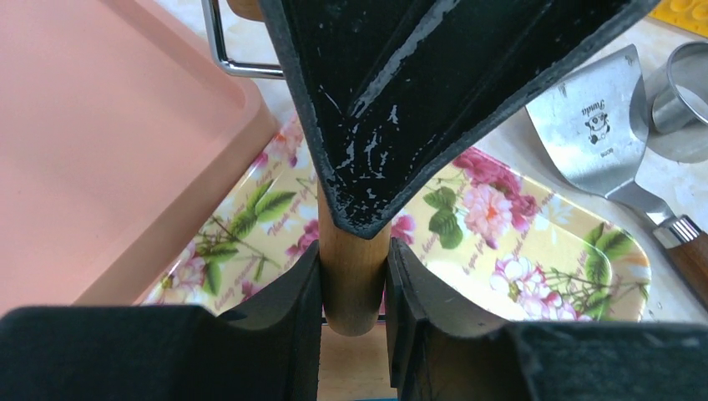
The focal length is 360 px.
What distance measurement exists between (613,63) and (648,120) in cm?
4.6

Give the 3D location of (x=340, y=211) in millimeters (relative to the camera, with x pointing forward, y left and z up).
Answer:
(93, 5, -3)

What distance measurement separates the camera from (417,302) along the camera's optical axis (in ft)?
0.271

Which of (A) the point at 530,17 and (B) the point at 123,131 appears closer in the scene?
(A) the point at 530,17

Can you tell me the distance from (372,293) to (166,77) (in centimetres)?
19.1

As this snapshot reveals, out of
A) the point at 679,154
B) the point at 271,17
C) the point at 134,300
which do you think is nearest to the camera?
the point at 271,17

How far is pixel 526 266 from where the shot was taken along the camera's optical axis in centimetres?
19.9

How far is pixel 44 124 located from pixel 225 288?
144 millimetres

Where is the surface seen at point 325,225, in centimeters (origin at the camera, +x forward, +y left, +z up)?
(10.6, 1.0, -0.7)

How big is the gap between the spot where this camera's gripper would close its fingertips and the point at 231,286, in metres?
0.080

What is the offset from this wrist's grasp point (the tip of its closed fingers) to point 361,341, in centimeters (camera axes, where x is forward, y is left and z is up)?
(3.0, -0.1, -5.1)

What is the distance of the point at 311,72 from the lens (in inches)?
2.77

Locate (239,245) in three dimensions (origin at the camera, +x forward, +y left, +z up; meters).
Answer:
(0.195, 0.065, -0.024)

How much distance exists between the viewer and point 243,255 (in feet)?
0.632

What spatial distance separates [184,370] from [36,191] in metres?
0.226

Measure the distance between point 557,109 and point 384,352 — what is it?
0.544 feet

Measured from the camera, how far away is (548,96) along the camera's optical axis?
205 mm

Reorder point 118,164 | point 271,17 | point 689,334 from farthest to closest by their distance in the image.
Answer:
point 118,164 → point 271,17 → point 689,334

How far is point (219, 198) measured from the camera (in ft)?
0.628

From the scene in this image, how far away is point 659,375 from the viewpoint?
3.0 cm

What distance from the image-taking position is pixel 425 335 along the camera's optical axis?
2.37 inches

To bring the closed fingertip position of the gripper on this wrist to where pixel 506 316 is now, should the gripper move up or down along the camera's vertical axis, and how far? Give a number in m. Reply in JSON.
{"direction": "down", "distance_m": 0.041}

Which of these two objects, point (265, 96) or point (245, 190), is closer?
point (245, 190)

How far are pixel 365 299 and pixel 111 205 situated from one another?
0.513 ft

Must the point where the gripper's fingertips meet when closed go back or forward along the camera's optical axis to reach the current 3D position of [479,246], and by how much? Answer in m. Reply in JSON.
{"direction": "forward", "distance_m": 0.052}

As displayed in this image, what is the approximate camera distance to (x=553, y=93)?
0.675ft

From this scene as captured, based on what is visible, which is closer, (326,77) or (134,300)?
(326,77)
